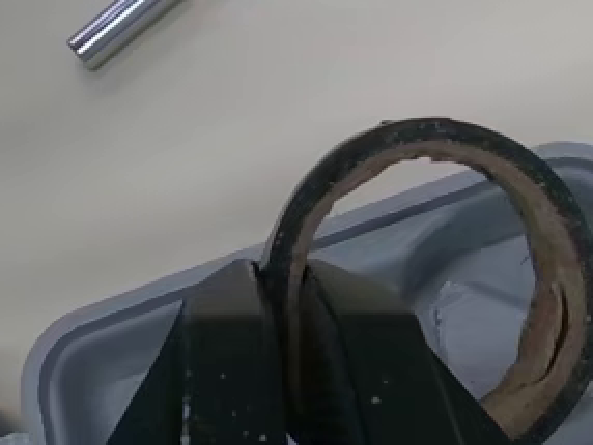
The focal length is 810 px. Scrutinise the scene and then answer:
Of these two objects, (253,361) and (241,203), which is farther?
(241,203)

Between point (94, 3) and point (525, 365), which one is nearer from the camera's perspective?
point (525, 365)

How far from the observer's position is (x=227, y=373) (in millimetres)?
70

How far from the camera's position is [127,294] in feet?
0.499

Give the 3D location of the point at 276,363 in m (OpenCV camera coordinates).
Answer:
(-0.002, 0.013, 0.072)

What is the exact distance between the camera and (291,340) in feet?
0.294

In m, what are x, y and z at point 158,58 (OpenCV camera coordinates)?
(-0.034, -0.040, 0.197)

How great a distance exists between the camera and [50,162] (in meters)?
0.191

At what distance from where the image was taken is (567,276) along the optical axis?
0.298 feet

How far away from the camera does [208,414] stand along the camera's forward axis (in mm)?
65

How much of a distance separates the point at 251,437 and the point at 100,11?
0.545 ft

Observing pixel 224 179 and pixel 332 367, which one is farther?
pixel 224 179

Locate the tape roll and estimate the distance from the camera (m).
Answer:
(548, 319), 0.093 m

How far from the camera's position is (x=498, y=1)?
0.187m

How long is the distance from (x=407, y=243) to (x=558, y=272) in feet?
0.204

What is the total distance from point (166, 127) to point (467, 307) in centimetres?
8.1

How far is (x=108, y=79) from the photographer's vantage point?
19.8 cm

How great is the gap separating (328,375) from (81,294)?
0.111m
